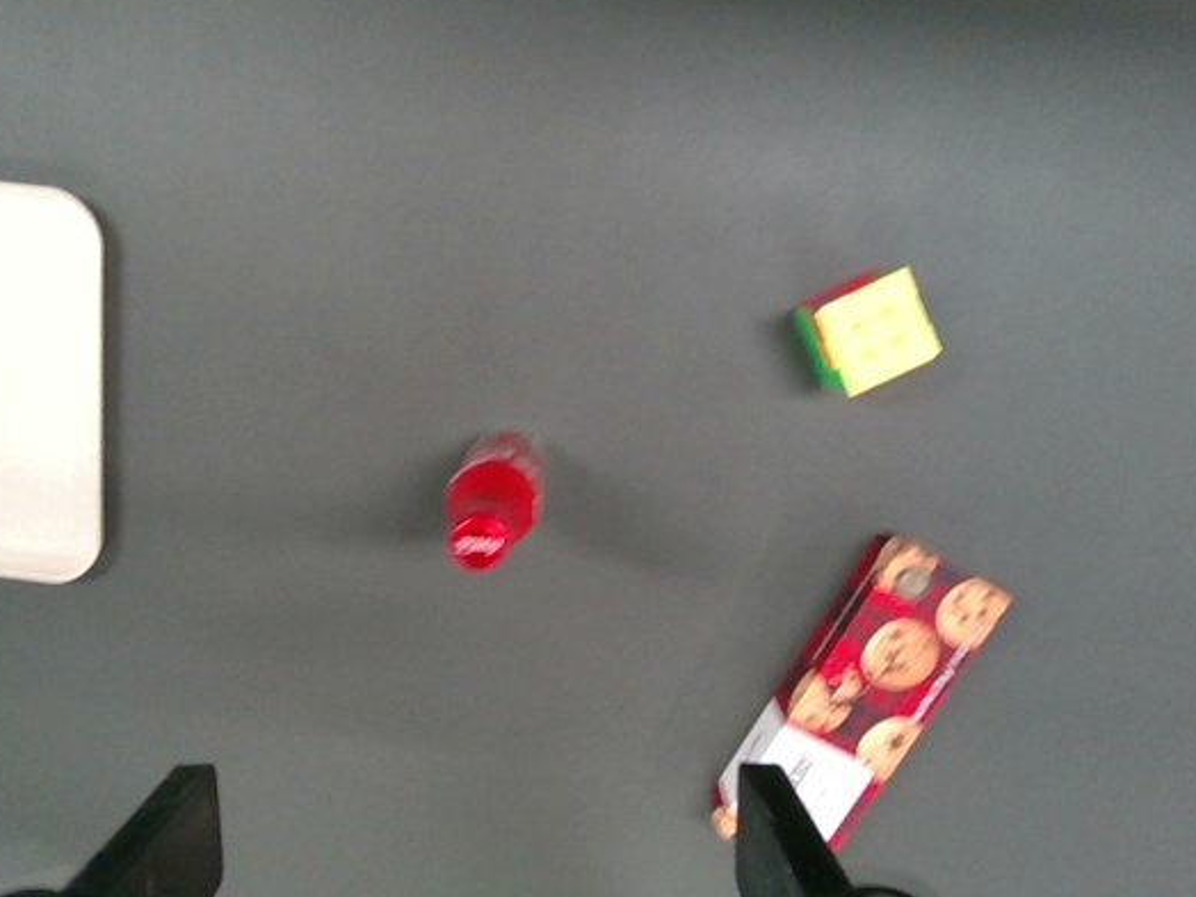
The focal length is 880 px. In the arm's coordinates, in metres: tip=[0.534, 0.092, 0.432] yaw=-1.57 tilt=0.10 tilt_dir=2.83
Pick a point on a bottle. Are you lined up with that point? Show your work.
Bottle: at (496, 489)
Spot straight below the gripper: (532, 411)
Gap right in the picture ~ -0.017 m
Gap up in the picture ~ -0.022 m
Picture right, in the arm's axes = (cos(yaw), sin(yaw)) = (cos(-1.57), sin(-1.57)) = (0.001, -1.000)
Picture up, in the arm's axes = (-sin(yaw), cos(yaw)) = (1.000, 0.001)
Move = gap right * picture right + gap up * picture up = -0.017 * (0.001, -1.000) + (-0.022) * (1.000, 0.001) = (-0.022, 0.017) m
Target = tip + move = (0.534, 0.092) + (-0.022, 0.017) = (0.512, 0.109) m
Distance to move = sqrt((-0.022)**2 + 0.017**2) = 0.028 m
Lined up (within 0.02 m)? 0.028 >= 0.02, so no
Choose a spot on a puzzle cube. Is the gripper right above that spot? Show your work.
Puzzle cube: at (866, 329)
Spot straight below the gripper: (532, 411)
Gap right in the picture ~ 0.200 m
Gap up in the picture ~ 0.053 m
Picture right, in the arm's axes = (cos(yaw), sin(yaw)) = (cos(-1.57), sin(-1.57)) = (0.001, -1.000)
Picture up, in the arm's axes = (-sin(yaw), cos(yaw)) = (1.000, 0.001)
Move = gap right * picture right + gap up * picture up = 0.200 * (0.001, -1.000) + 0.053 * (1.000, 0.001) = (0.053, -0.200) m
Target = tip + move = (0.534, 0.092) + (0.053, -0.200) = (0.587, -0.108) m
Distance to move = sqrt(0.053**2 + (-0.200)**2) = 0.207 m
Lined up (within 0.02 m)? 0.207 >= 0.02, so no
